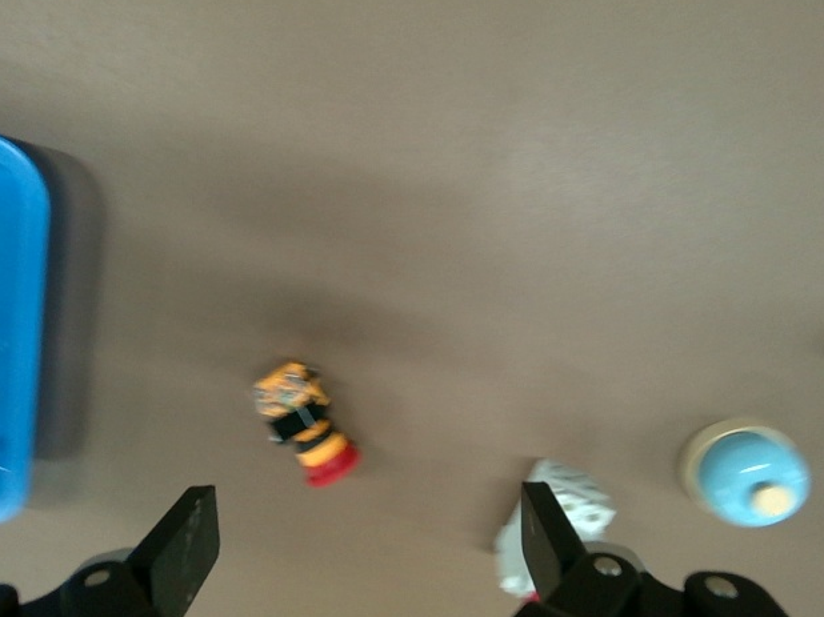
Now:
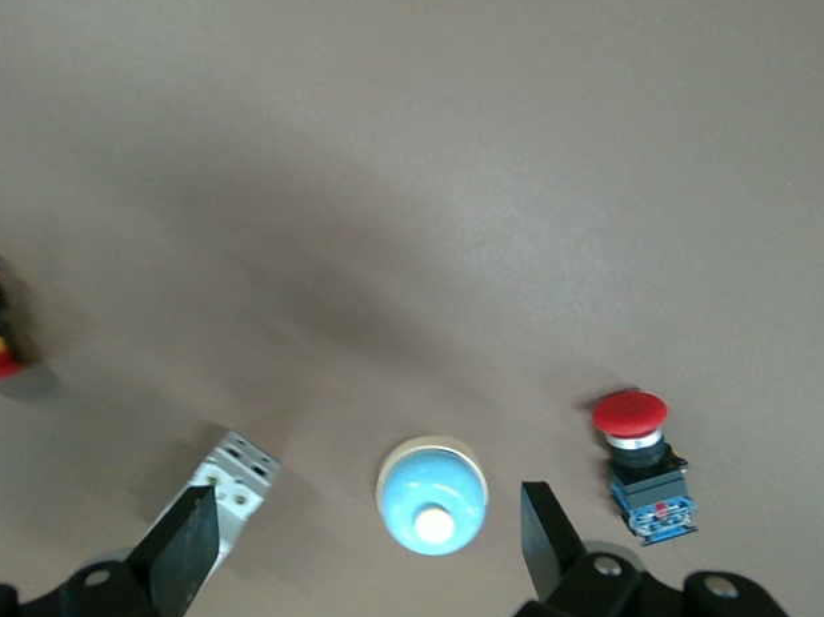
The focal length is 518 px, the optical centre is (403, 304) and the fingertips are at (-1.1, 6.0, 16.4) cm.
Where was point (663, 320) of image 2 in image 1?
out of view
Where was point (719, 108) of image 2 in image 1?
out of view
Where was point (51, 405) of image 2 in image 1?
[386, 476]
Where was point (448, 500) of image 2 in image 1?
[772, 476]
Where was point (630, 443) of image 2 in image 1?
out of view
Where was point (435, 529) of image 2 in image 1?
[775, 503]
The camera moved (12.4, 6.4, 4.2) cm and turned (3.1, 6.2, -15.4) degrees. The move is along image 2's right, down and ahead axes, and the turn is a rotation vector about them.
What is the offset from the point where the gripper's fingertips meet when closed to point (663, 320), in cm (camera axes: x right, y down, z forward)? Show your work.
In image 1: out of view, so can't triangulate
Depth by eye ≈ 28.9 cm
Right of the camera ≈ 14.7 cm
Down from the camera ≈ 0.9 cm
Offset = (right, down, depth) − fingertips = (14.7, 0.9, 28.9) − (-1.1, 6.0, 16.4) = (15.8, -5.1, 12.5) cm
Between the fingers? no
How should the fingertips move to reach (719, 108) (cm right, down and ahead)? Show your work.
In image 1: out of view, so can't triangulate
Depth by eye ≈ 26.9 cm
Right of the camera ≈ 16.7 cm
Down from the camera ≈ -10.3 cm
Offset = (right, down, depth) − fingertips = (16.7, -10.3, 26.9) − (-1.1, 6.0, 16.4) = (17.8, -16.3, 10.5) cm
Between the fingers? no
